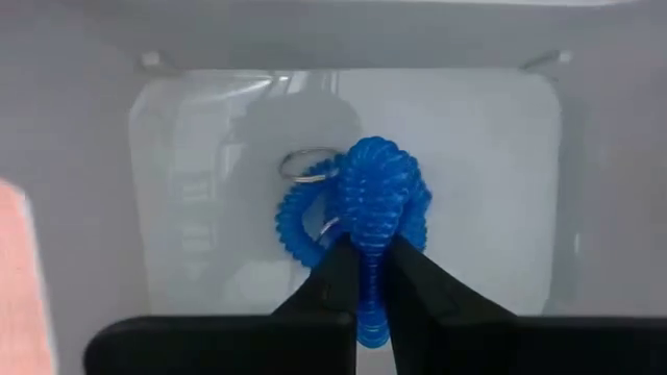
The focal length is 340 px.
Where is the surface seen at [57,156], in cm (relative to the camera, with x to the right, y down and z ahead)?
(-7.4, -0.9, 8.9)

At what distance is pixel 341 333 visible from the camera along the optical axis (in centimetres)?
3.5

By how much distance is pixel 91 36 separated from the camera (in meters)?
0.085

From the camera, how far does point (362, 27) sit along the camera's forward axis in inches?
3.58

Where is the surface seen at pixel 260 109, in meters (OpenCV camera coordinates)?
(-0.029, -0.031, 0.129)

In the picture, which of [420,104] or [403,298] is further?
[420,104]

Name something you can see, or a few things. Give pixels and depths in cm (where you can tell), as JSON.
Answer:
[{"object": "blue coiled plastic spring keychain", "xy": [377, 198], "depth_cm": 9.6}, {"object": "small metal ring", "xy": [310, 178]}]

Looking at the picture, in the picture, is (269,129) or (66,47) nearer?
(66,47)

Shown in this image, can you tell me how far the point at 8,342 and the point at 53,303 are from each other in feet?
0.242

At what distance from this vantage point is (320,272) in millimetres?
77

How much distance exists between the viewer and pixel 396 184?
0.315 ft

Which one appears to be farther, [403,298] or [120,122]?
[120,122]

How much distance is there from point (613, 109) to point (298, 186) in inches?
4.60

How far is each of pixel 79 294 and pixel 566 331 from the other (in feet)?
0.384

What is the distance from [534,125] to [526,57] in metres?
0.035

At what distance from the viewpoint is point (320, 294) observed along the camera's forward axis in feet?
0.216

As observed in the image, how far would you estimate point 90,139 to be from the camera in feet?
0.336

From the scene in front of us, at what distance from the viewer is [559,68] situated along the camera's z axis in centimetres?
12.9
